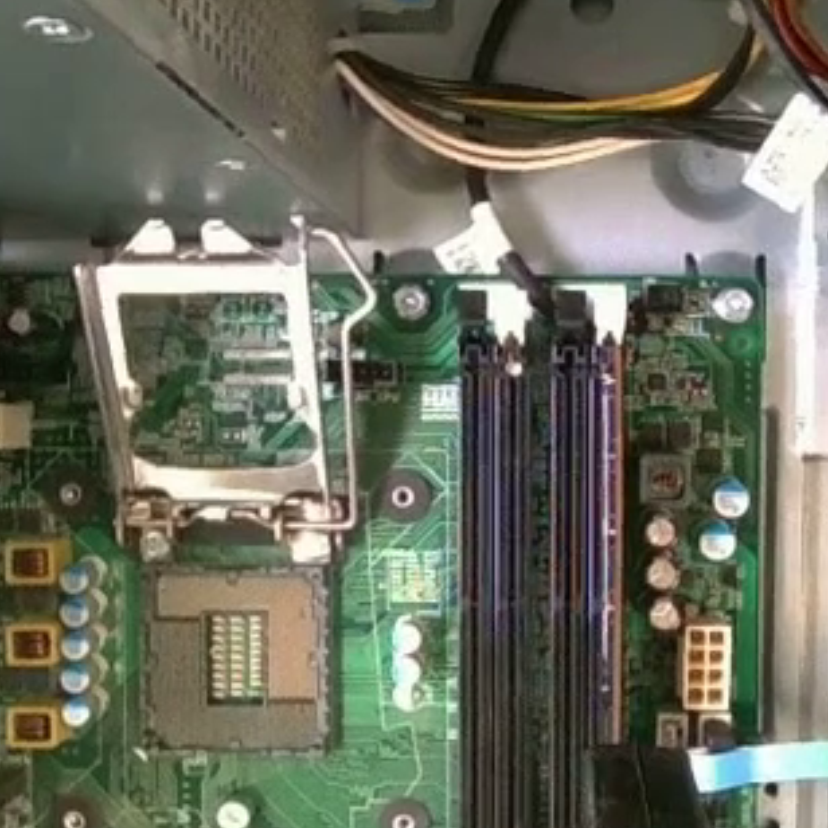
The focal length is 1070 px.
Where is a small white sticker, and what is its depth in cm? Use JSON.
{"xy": [807, 135], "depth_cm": 20.9}
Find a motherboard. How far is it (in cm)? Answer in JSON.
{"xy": [55, 708], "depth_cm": 23.3}
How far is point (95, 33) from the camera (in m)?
0.11
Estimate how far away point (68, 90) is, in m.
0.13
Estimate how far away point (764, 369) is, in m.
0.25
